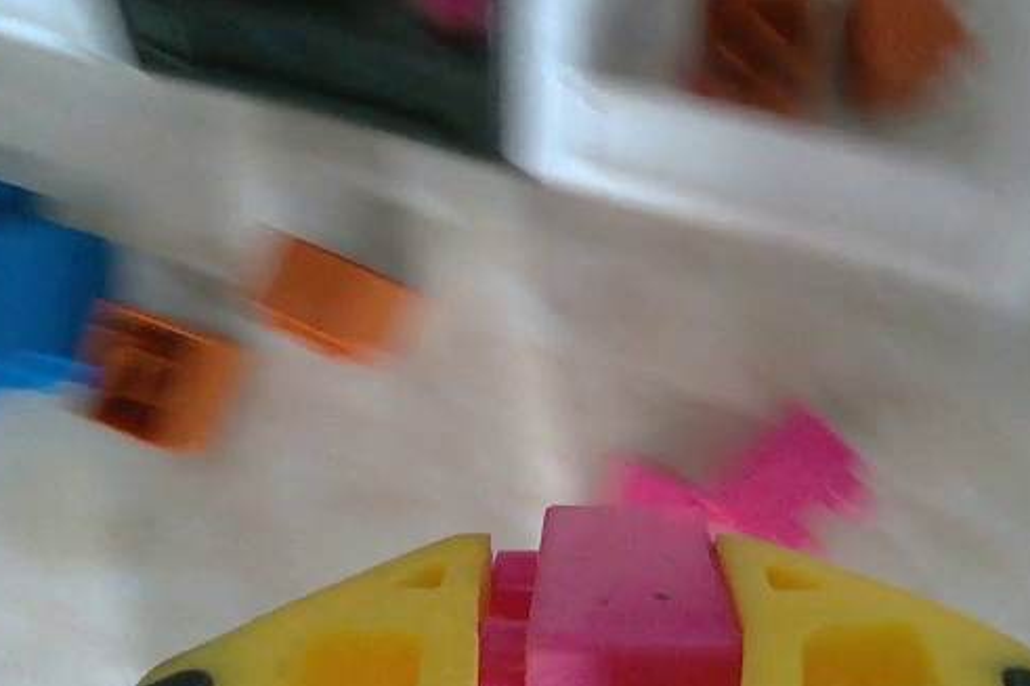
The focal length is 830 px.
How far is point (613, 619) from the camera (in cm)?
7.1
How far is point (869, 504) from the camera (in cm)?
20.5
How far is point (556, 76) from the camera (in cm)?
18.2
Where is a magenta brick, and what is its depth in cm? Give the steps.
Position in the image: (621, 645)
Edges: (527, 636), (741, 636)
Span in the image = 741 - 527 = 214 px
True span: about 1.8 cm
Distance from the camera = focal length * true span / span in the image = 830 * 1.8 / 214 = 7.0 cm
